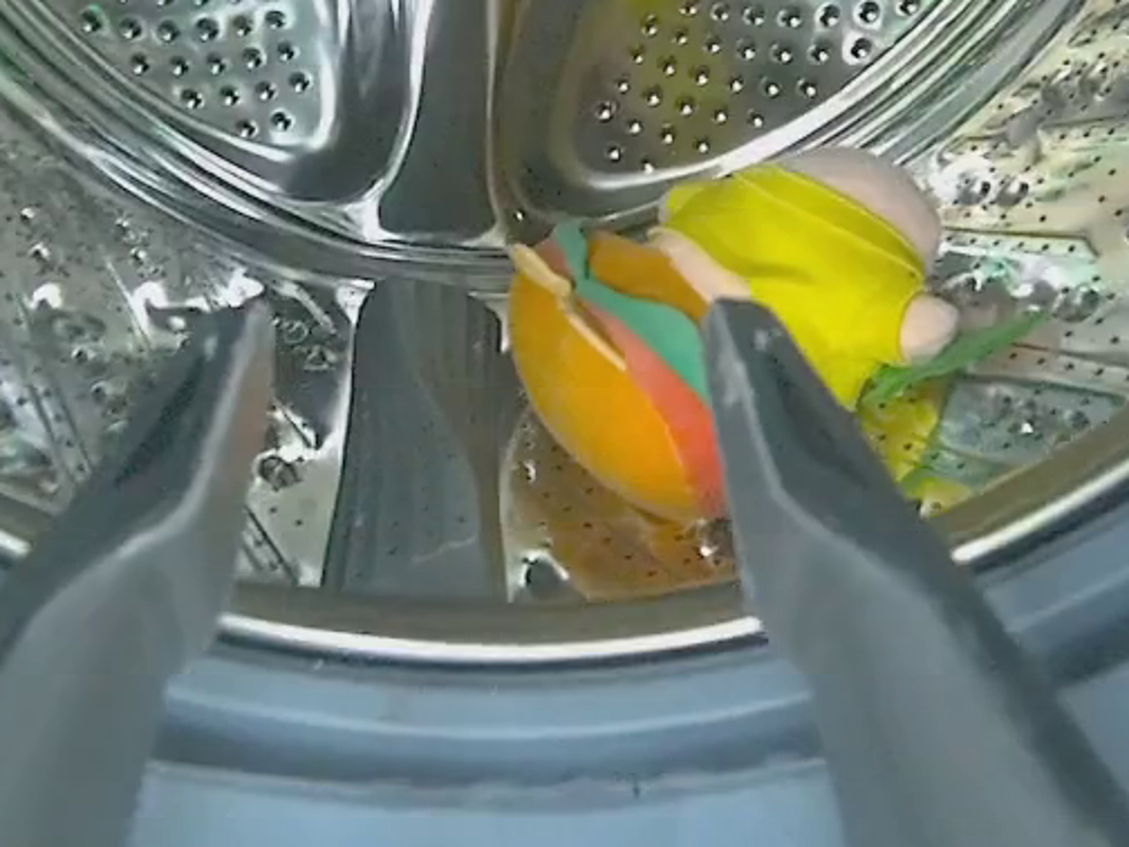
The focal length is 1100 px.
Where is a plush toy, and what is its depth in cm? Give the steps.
Location: (812, 234)
Endpoints: (544, 425), (925, 199)
Span in pixels = √((925 − 544)² + (425 − 199)²) = 443 px
True span ≈ 16.0 cm
Distance = focal length × true span ÷ span in pixels = 1100 × 16.0 ÷ 443 = 39.7 cm
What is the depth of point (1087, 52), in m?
0.408
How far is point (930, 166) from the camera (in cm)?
45.5
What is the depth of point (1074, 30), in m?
0.419
